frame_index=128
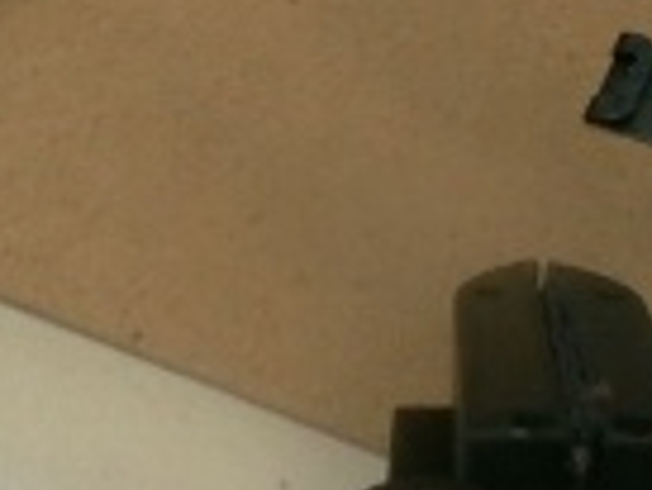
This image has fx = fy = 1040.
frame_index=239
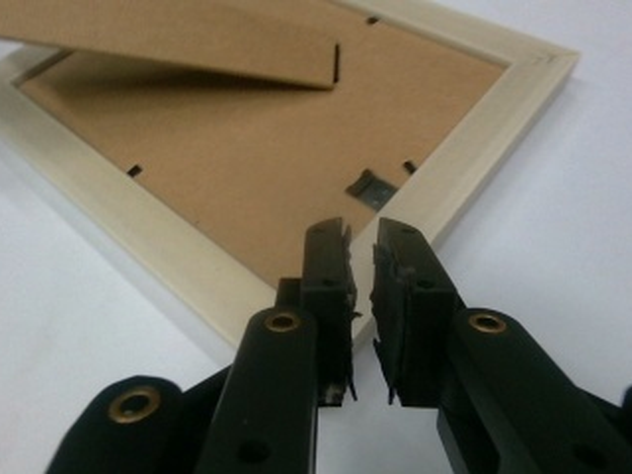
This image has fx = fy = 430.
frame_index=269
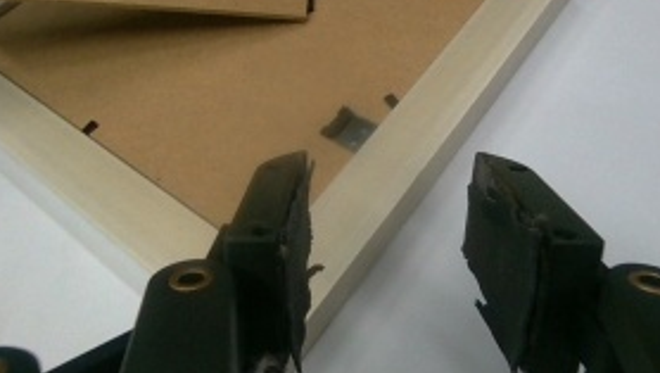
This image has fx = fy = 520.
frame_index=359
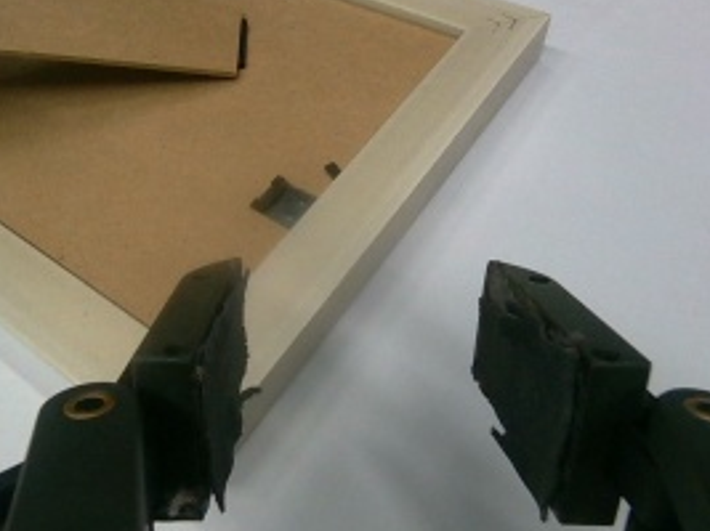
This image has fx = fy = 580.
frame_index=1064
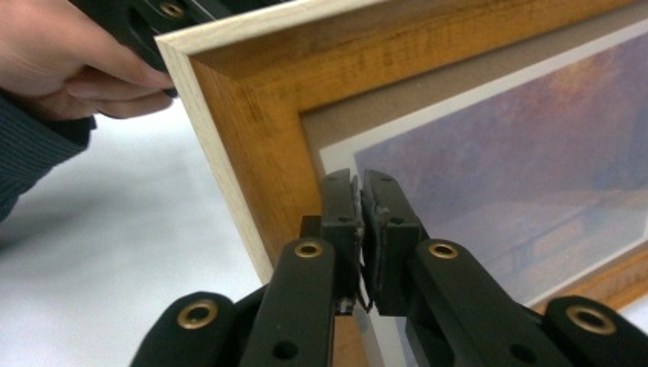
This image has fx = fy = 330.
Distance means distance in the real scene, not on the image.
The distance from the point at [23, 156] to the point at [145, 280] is 4 inches.
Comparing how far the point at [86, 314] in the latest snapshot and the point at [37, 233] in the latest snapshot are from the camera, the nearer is the point at [86, 314] in the latest snapshot.
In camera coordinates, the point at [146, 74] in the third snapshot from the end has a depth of 8 inches.
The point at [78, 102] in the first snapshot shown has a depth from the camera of 6 inches.
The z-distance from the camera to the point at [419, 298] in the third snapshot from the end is 6 inches.
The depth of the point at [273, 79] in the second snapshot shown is 8 inches.
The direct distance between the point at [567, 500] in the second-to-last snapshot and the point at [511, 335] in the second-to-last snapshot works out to 1 inch.
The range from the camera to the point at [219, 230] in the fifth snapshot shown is 10 inches.
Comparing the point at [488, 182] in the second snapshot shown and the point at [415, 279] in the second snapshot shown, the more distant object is the point at [488, 182] in the second snapshot shown.
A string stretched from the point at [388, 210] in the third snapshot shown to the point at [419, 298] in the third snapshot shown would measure 1 inch.
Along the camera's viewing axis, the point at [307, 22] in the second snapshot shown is 9 inches out.
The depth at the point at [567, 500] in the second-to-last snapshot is 3 inches.
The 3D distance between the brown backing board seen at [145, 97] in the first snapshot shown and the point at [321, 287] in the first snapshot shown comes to 2 inches.
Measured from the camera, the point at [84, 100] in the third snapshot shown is 8 inches away.
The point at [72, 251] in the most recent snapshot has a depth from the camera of 10 inches.
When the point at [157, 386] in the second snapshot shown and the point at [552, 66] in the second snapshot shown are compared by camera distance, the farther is the point at [552, 66] in the second snapshot shown.
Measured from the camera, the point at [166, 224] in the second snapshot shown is 7 inches away.
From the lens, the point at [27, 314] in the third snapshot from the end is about 7 inches away.
